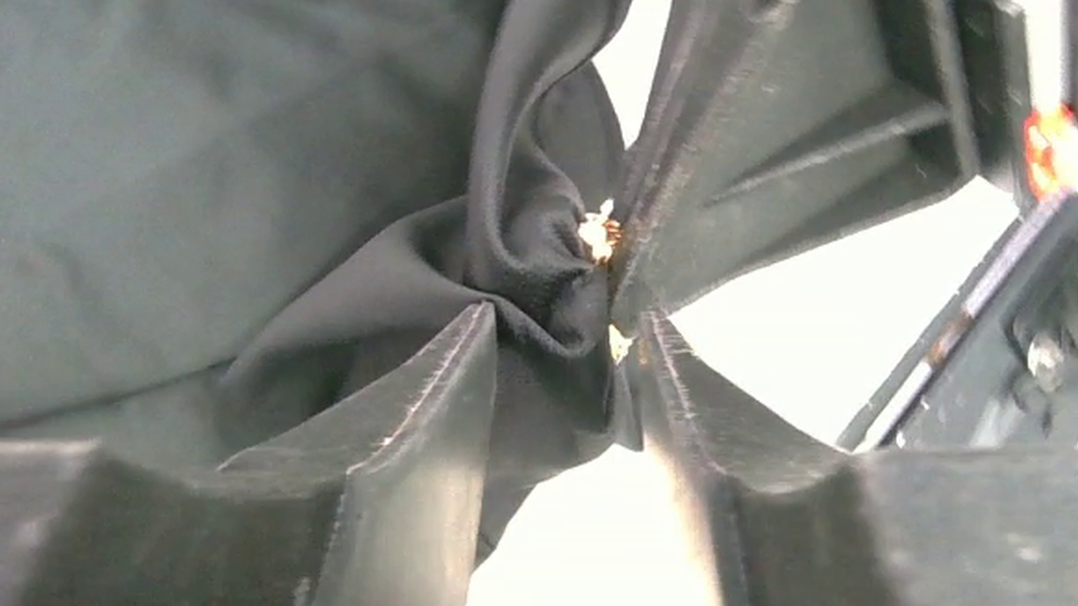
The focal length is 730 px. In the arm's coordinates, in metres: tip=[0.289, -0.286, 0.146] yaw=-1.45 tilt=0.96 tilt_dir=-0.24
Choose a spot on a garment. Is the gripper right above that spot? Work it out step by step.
Garment: pixel (293, 4)
Where the gripper would land: (566, 322)
Offset right in the picture ~ -0.043 m
Offset up in the picture ~ 0.094 m
Picture right, in the arm's axes = (cos(yaw), sin(yaw)) = (cos(-1.45), sin(-1.45)) = (0.121, -0.993)
Picture up, in the arm's axes = (-sin(yaw), cos(yaw)) = (0.993, 0.121)
Move = offset right * picture right + offset up * picture up = -0.043 * (0.121, -0.993) + 0.094 * (0.993, 0.121) = (0.088, 0.054) m
Goal = tip + move = (0.289, -0.286) + (0.088, 0.054) = (0.377, -0.232) m
Length of the move = sqrt(0.088**2 + 0.054**2) = 0.103 m
Lined up (within 0.02 m)? 0.103 >= 0.02, so no
